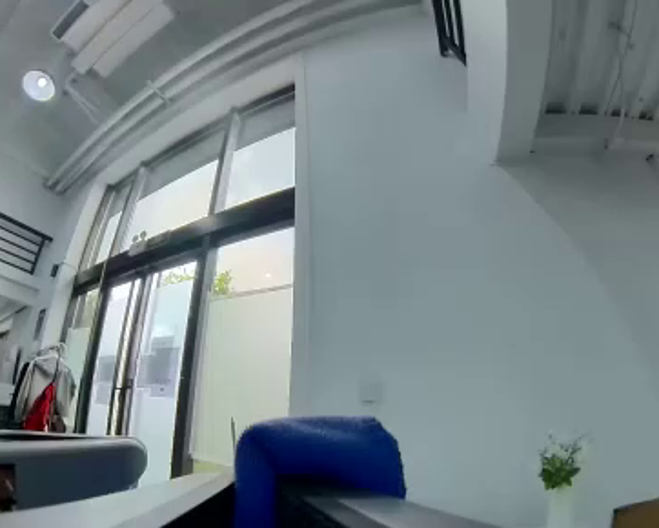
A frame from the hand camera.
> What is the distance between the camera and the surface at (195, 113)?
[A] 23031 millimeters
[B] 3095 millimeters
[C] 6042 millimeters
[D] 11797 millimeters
B
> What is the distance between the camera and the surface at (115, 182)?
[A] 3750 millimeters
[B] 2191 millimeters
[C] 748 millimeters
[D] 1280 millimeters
A
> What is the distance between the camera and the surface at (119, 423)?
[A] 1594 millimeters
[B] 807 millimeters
A
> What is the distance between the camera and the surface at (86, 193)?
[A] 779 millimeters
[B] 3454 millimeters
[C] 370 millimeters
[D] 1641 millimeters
B
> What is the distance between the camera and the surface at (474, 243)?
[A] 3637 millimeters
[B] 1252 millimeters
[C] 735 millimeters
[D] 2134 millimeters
B
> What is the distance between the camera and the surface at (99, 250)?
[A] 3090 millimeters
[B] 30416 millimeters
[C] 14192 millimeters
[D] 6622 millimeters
A
